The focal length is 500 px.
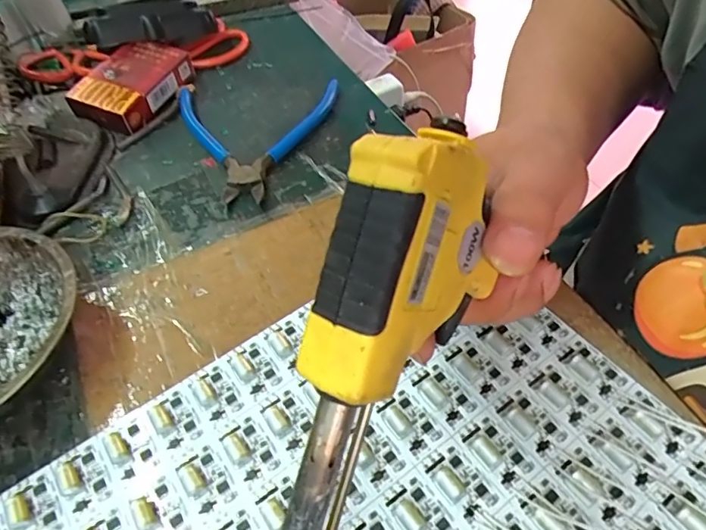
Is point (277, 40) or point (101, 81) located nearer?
point (101, 81)

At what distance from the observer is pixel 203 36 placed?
0.459 m

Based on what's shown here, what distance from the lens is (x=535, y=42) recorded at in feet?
1.096

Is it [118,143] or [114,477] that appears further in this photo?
[118,143]

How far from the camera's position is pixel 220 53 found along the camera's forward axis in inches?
18.01

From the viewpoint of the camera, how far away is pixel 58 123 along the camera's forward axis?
39.7 cm

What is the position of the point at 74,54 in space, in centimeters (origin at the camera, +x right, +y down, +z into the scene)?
(-27.0, -20.4, 48.2)

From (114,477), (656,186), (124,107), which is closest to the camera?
(114,477)

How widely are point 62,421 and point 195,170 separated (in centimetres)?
19.2

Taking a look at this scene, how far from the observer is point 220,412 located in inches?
9.74

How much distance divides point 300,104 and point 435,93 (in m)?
0.673

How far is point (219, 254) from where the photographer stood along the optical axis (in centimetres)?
31.5

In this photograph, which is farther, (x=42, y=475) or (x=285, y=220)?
(x=285, y=220)

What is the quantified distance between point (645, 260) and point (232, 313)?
0.748 ft

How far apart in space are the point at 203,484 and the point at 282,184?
0.206 meters

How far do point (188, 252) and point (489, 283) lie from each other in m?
0.198

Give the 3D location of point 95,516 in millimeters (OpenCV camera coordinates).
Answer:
(-114, 112, 221)

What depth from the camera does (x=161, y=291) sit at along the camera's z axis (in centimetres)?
30.0

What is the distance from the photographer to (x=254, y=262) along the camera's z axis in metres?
0.309

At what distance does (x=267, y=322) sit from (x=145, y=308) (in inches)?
2.91

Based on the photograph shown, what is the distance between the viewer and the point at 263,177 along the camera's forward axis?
35.2 cm

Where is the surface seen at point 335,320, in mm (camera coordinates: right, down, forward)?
(-5, 17, 151)

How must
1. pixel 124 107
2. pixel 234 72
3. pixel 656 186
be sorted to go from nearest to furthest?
pixel 656 186 < pixel 124 107 < pixel 234 72
